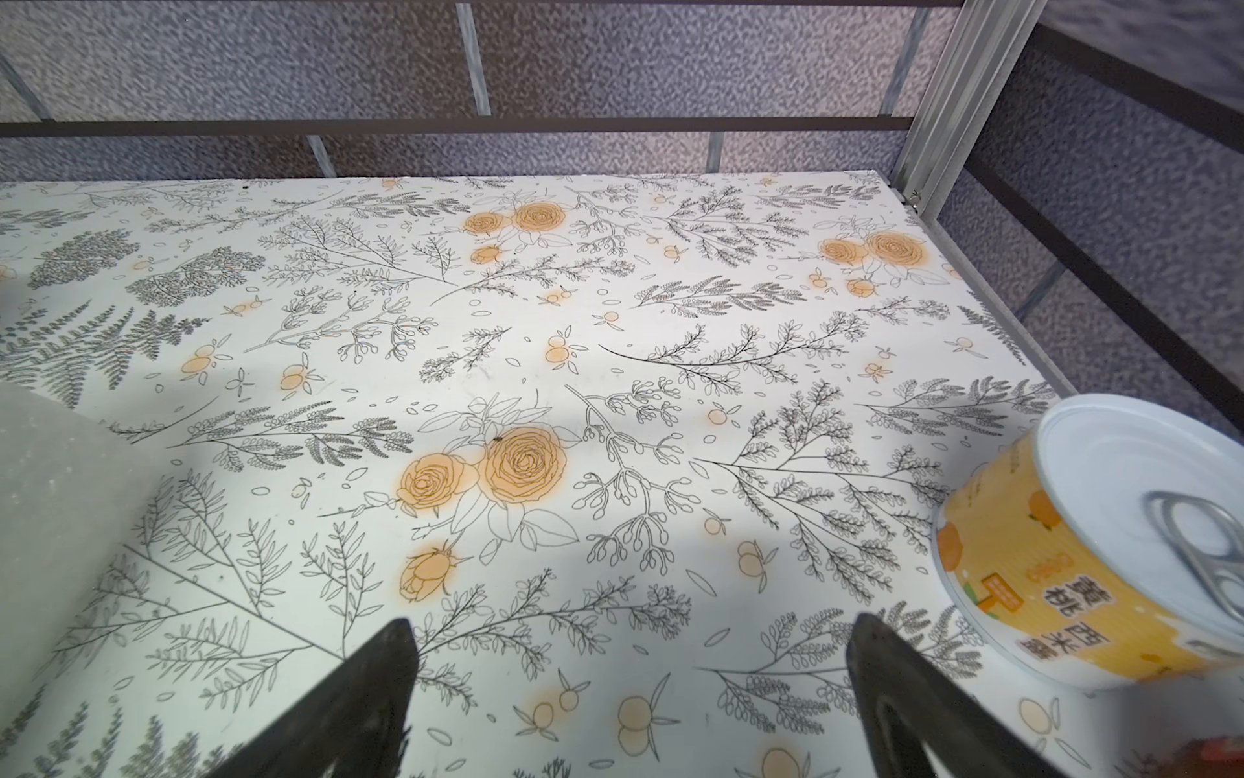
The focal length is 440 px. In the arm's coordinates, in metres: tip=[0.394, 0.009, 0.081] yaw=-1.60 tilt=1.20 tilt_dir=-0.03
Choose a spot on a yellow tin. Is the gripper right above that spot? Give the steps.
Yellow tin: pixel (1089, 559)
Spot straight below the gripper: (629, 701)
Error right in the image ~ 0.131 m
Error up in the image ~ 0.026 m
Image right, in the arm's axes = (cos(yaw), sin(yaw)) = (cos(-1.60), sin(-1.60)) = (-0.029, -1.000)
Image up, in the arm's axes = (-sin(yaw), cos(yaw)) = (1.000, -0.029)
Move = error right * image right + error up * image up = 0.131 * (-0.029, -1.000) + 0.026 * (1.000, -0.029) = (0.022, -0.132) m
New position = tip + move = (0.394, 0.009) + (0.022, -0.132) = (0.416, -0.123) m
Length of the move = sqrt(0.022**2 + (-0.132)**2) = 0.134 m
Lined up (within 0.02 m)? 0.134 >= 0.02, so no
